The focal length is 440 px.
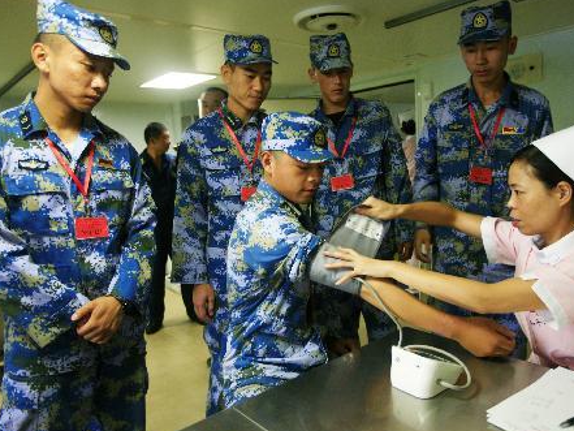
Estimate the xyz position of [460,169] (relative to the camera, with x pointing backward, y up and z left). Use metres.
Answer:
(-2.21, 0.23, -0.88)

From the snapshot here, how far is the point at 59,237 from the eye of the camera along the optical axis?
1.49 m

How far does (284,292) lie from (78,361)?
0.73 meters

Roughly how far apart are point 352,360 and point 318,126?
2.41 feet

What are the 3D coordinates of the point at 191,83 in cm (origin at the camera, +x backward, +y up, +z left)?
(-504, 145, 104)

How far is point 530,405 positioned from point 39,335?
138 cm

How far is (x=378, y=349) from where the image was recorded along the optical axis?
136 cm

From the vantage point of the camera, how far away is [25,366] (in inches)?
56.0

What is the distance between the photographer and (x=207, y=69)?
426 cm

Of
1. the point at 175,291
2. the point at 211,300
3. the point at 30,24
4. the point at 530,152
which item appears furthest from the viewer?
the point at 175,291

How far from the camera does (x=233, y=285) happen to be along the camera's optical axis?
55.0 inches

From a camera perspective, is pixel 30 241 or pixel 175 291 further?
pixel 175 291

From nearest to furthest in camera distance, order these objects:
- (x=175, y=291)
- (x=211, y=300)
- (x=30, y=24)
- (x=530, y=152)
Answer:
(x=530, y=152) → (x=211, y=300) → (x=30, y=24) → (x=175, y=291)

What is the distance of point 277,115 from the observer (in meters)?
1.45

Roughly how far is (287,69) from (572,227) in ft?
11.4

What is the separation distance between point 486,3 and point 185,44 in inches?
80.7

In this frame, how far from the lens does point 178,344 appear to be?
3.91m

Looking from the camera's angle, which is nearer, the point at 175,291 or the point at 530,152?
the point at 530,152

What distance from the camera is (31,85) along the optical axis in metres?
4.74

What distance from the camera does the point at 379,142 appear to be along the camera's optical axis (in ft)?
7.35

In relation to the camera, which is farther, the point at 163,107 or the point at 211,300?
the point at 163,107

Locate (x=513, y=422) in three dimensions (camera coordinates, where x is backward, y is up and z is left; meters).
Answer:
(-0.91, -0.45, -0.49)

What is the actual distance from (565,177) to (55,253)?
1621mm
